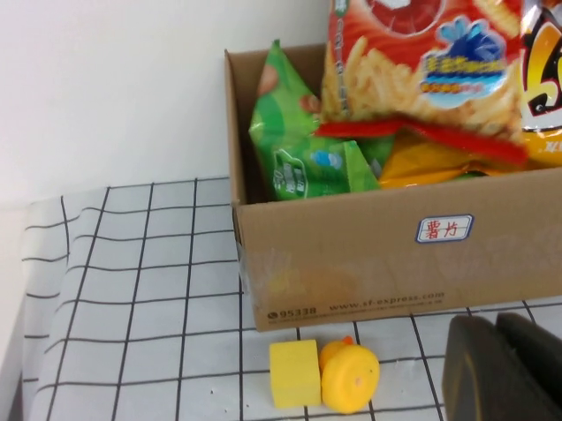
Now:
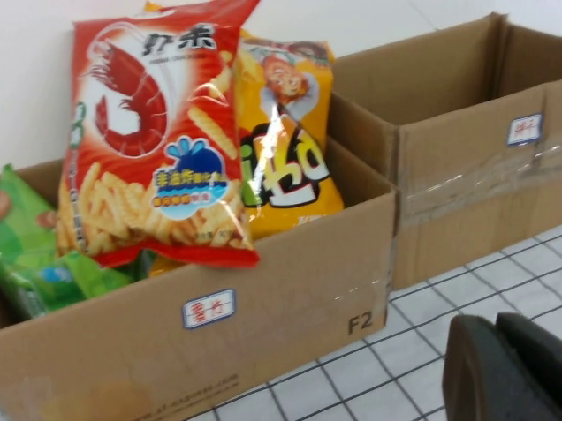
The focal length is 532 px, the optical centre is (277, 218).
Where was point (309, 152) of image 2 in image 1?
out of view
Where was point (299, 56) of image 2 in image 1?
out of view
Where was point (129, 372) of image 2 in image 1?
[354, 266]
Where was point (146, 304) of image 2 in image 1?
[390, 211]
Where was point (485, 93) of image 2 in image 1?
out of view
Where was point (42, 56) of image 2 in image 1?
out of view
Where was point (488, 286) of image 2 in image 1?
out of view
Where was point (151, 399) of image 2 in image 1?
[362, 293]
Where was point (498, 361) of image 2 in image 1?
on the gripper
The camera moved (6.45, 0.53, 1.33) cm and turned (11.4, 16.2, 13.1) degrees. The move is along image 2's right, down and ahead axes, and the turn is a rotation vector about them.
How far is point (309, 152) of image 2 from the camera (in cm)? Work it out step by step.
Same point in image 1: out of view, so can't triangulate
Estimated depth ≈ 42.9 cm
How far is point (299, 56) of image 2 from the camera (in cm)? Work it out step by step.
Same point in image 1: out of view, so can't triangulate
Estimated depth ≈ 45.8 cm
